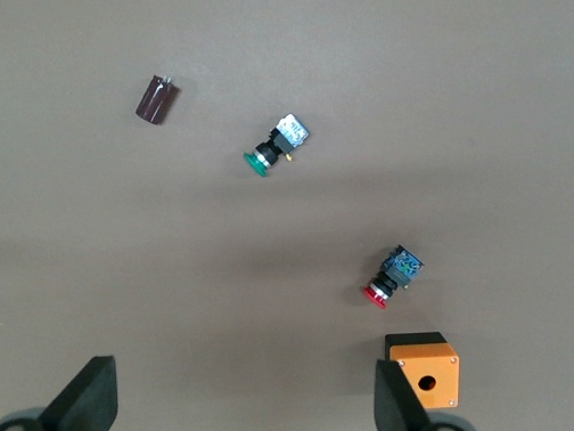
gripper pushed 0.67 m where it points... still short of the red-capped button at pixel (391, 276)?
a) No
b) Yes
a
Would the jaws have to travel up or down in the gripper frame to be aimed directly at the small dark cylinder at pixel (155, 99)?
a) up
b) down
a
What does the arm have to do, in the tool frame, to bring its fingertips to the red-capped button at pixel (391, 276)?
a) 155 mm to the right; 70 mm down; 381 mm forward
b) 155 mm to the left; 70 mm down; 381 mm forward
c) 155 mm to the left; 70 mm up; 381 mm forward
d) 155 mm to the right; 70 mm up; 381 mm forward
a
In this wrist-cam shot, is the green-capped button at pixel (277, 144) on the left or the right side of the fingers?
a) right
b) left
a
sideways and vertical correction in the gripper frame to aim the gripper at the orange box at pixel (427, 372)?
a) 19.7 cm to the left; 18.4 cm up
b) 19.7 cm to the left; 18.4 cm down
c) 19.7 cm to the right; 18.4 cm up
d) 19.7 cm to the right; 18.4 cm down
d
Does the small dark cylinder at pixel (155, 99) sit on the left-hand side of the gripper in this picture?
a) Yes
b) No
a
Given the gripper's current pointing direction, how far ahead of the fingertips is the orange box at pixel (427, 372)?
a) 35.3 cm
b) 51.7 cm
a
